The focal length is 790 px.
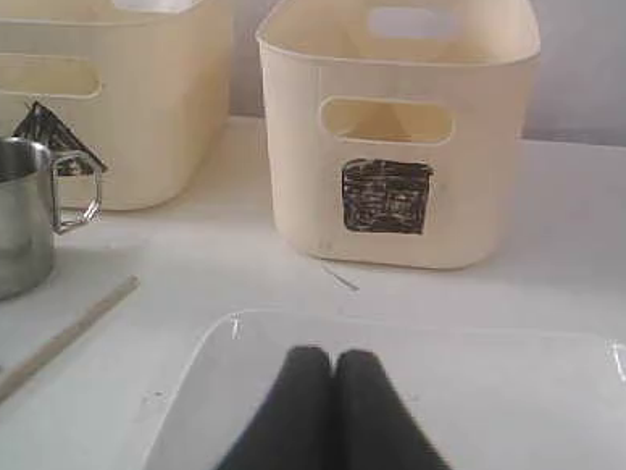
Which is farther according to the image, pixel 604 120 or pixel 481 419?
pixel 604 120

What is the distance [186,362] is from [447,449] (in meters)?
0.152

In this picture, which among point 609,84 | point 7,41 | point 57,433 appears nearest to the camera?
point 57,433

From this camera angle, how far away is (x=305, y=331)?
1.513 feet

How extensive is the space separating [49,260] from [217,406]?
0.174 meters

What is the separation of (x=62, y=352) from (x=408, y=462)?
0.405 m

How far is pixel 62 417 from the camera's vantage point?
412mm

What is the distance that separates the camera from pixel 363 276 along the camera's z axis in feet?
1.711

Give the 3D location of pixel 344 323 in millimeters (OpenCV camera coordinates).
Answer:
(18, 51, 464)

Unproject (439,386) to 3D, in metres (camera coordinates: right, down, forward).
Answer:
(0.067, 0.080, 0.424)

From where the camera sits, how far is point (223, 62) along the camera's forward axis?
0.689m

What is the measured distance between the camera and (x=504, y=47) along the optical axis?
59.7 cm

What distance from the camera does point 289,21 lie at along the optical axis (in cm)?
55.8

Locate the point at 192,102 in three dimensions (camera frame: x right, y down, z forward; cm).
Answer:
(-9.2, -10.1, 60.7)

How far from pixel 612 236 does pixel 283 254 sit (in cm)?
23.3

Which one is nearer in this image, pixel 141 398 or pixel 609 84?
pixel 141 398

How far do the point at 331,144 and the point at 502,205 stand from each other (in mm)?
121

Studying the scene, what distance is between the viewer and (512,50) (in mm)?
546

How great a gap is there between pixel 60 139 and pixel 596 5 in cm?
47.7

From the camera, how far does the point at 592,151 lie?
0.695 metres

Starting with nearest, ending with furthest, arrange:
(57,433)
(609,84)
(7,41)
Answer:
(57,433), (7,41), (609,84)

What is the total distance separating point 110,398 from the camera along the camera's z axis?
0.423 metres

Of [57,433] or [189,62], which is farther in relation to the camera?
[189,62]
